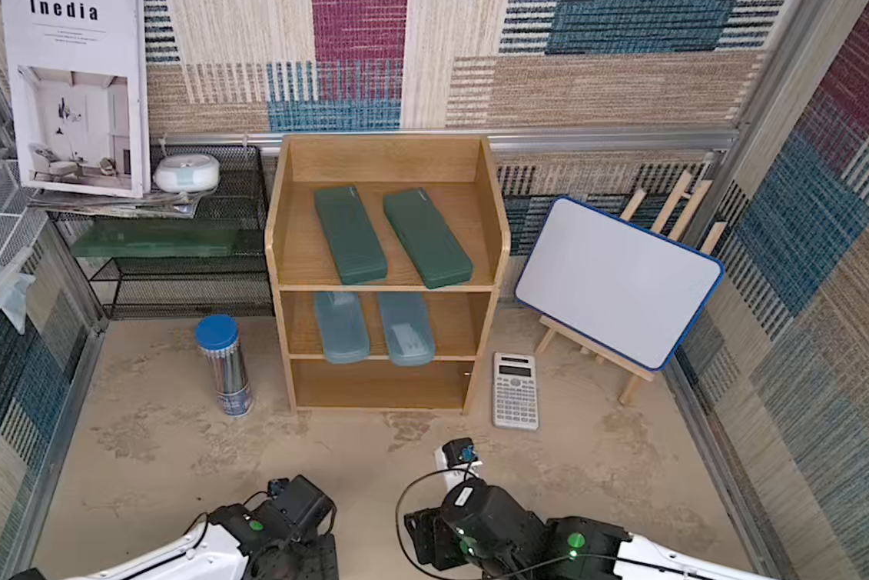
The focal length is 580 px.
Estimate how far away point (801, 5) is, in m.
0.810
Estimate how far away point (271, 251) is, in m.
0.772
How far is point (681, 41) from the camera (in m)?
0.861
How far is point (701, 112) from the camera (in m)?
0.950
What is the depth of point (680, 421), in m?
1.063
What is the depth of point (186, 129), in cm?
95.3
